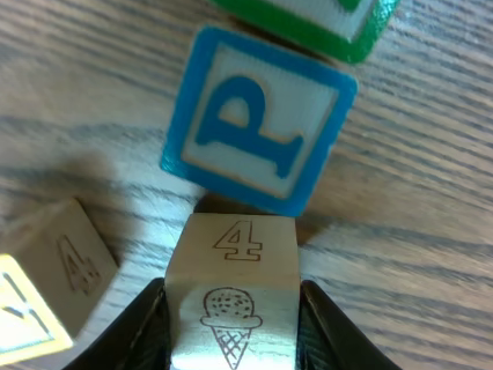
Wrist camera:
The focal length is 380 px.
(1) pointing at the whitish block at (232,287): required horizontal and vertical move
Measure in cm.
Solution: Right by 0.0 cm; up by 1.0 cm.
(2) pointing at the blue-lettered block at (265,101): required horizontal and vertical move
a: right by 0.6 cm; up by 5.3 cm b: right by 0.6 cm; down by 5.3 cm
Solution: a
(3) camera to the blue-lettered block at (265,101) distance pls
a: 6.7 cm b: 3.7 cm
Solution: a
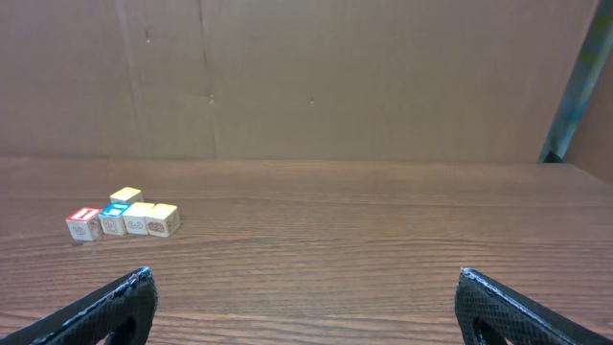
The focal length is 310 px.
(4) camera to the whitish block at (83,221) distance pls
a: 63.4 cm b: 38.6 cm c: 104.4 cm d: 171.7 cm
Solution: b
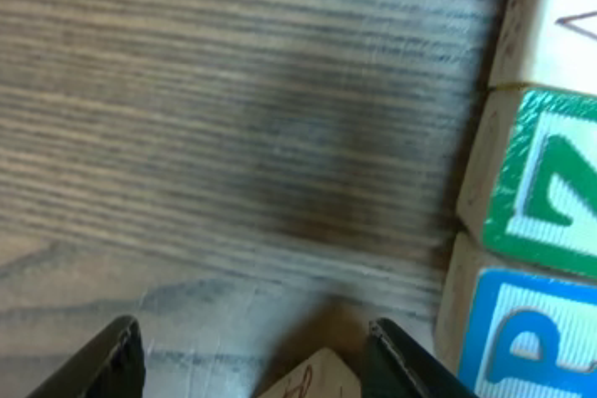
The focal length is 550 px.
(5) camera to the green-faced cube at (584,160) distance pls
a: 14.2 cm b: 4.0 cm c: 6.1 cm d: 9.3 cm
Solution: d
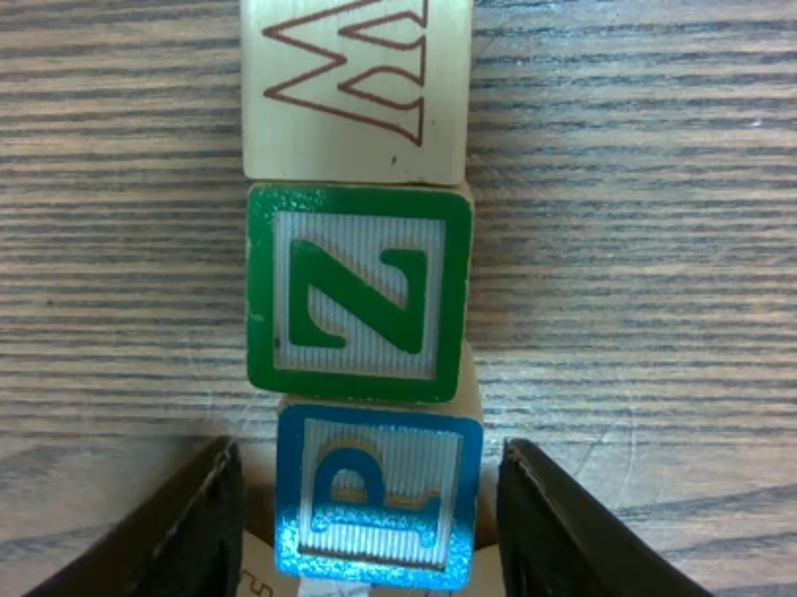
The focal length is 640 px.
(6) camera to the whitish block at (358,0) distance pls
a: 12.9 cm b: 4.7 cm c: 7.8 cm
Solution: c
